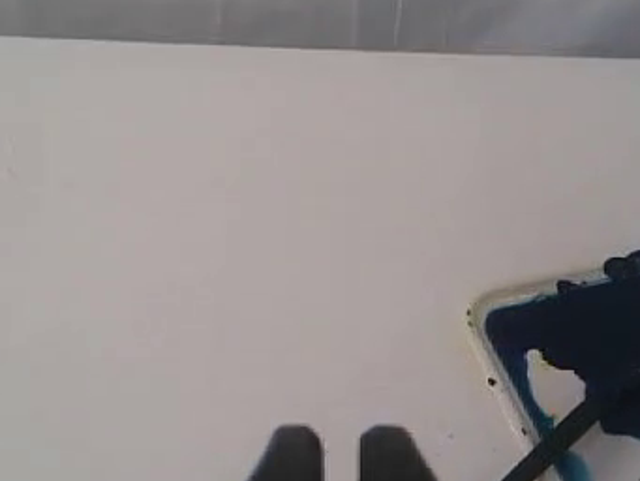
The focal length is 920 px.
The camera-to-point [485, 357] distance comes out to 54 centimeters.
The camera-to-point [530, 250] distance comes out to 61 centimeters.
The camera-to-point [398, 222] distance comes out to 62 centimeters.
